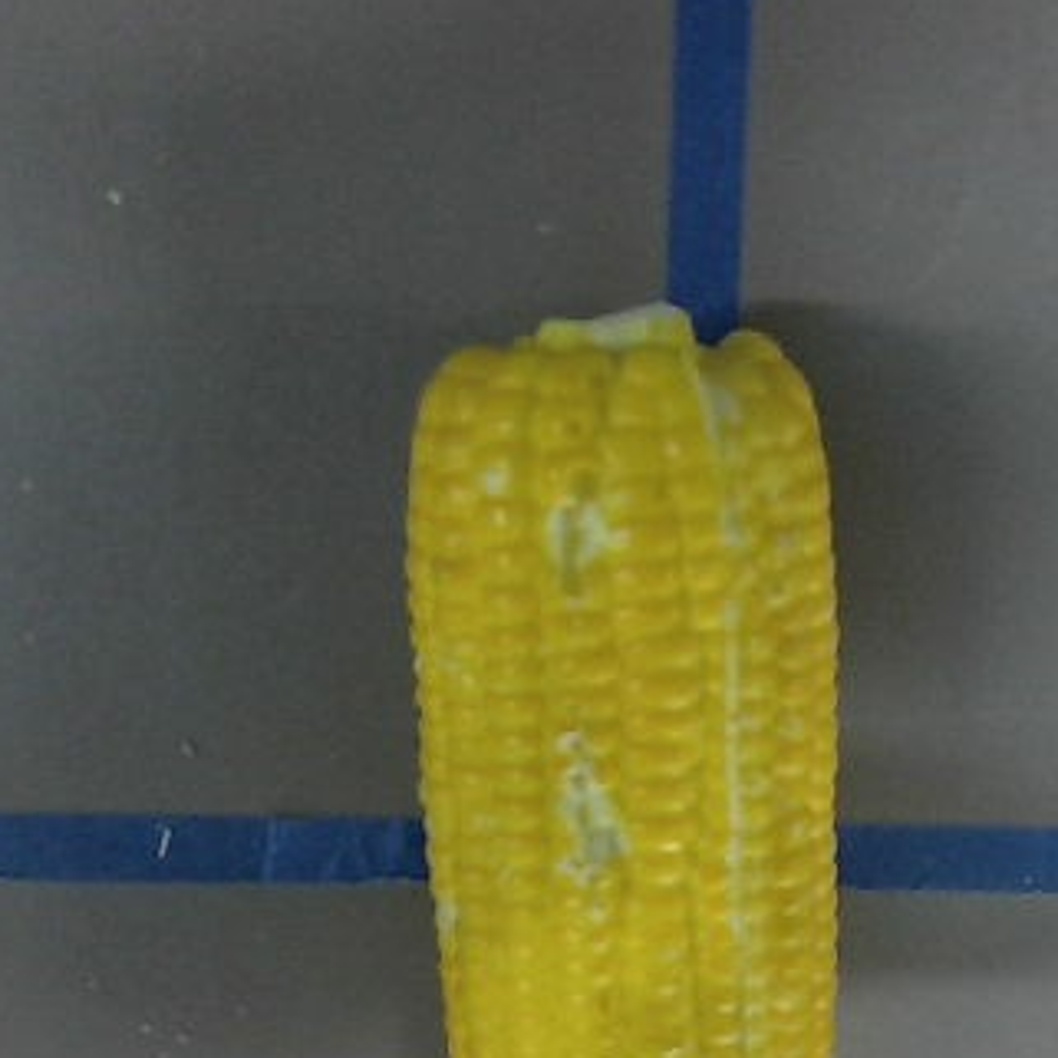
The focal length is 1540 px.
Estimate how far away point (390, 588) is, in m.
0.212
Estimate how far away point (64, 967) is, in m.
0.217
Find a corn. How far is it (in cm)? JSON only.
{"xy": [621, 496], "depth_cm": 15.7}
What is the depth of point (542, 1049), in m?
0.171
